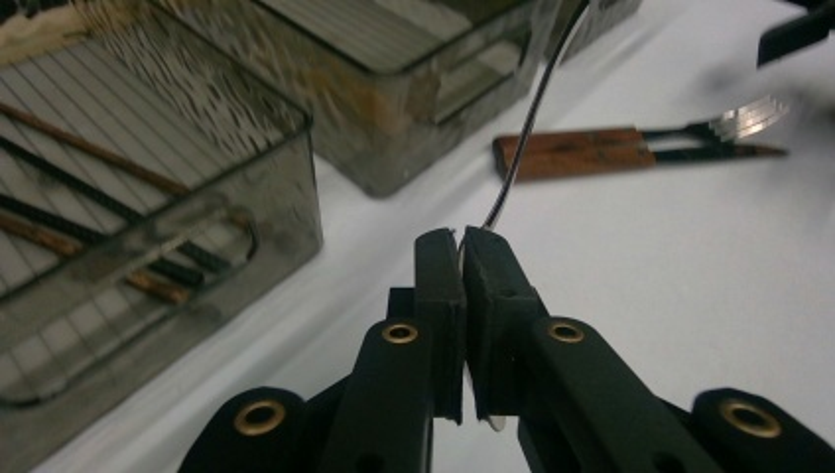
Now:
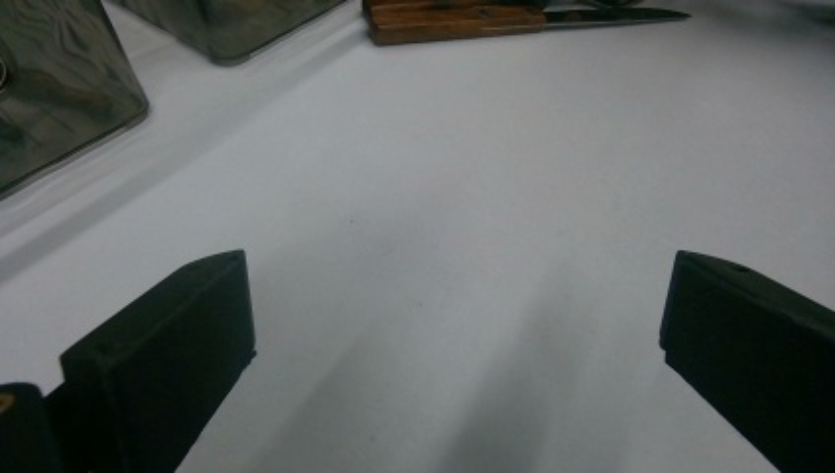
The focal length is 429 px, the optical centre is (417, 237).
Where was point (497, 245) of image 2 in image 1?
hidden
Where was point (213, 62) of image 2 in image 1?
[368, 194]
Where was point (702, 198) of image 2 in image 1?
[809, 365]
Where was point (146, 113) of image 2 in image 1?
[320, 248]
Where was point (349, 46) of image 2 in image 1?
[480, 181]
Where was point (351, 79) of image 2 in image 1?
[485, 217]
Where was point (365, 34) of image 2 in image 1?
[492, 168]
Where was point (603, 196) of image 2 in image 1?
[714, 357]
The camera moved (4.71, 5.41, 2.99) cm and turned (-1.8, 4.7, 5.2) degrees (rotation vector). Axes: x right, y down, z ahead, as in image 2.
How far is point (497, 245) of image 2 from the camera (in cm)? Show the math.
Match in image 1: hidden, so can't triangulate
Depth by eye ≈ 15.6 cm
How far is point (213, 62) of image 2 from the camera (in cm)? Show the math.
Match in image 1: (368, 194)
Lens distortion: small
With the camera's turn undone = (368, 194) rotated by (1.8, -4.7, -5.2) degrees = (327, 186)
Shift in y = 186 − 62 = 124 px
Pixels from centre = 186 − 237 = -51 px
Depth = (focal length × move down − pixels from centre × move ahead) ÷ shift = (429 × 5.41 − (-51) × 2.99) ÷ 124 = (2320.89 − (-152.49)) ÷ 124 = 2473.38 ÷ 124 = 19.9 cm
